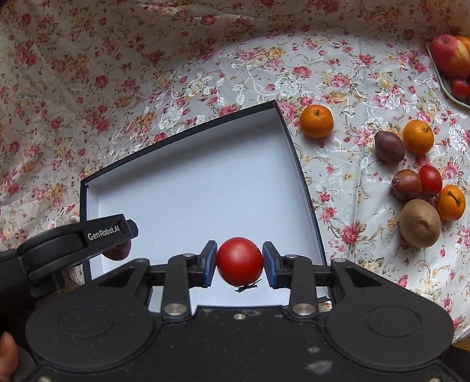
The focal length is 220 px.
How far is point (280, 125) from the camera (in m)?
0.252
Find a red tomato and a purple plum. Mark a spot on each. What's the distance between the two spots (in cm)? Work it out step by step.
Red tomato: pixel (239, 261), depth: about 11.5 cm
Purple plum: pixel (389, 146), depth: about 19.7 cm
Gap in the image plane: about 18.5 cm
Depth gap = 19.7 - 11.5 = 8.2 cm
Total distance = sqrt(gap in the image plane^2 + depth gap^2) = sqrt(18.5^2 + 8.2^2) = 20.2 cm
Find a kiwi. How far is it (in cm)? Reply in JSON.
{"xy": [420, 223], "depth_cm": 15.5}
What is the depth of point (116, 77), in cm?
32.2
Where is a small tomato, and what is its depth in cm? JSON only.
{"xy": [429, 178], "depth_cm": 17.8}
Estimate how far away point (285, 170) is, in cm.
24.9
